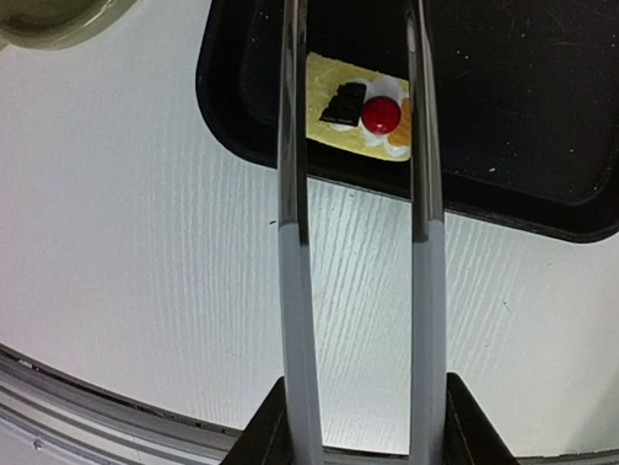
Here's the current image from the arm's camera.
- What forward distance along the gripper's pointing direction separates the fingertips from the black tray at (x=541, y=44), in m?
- roughly 0.150m
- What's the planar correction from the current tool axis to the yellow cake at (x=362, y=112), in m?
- 0.002m to the left and 0.042m up
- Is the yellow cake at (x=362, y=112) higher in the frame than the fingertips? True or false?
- true
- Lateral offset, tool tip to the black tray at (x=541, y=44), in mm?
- 91mm to the right
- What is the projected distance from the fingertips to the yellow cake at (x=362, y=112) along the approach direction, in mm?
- roughly 89mm
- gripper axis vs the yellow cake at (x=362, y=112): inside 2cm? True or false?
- false
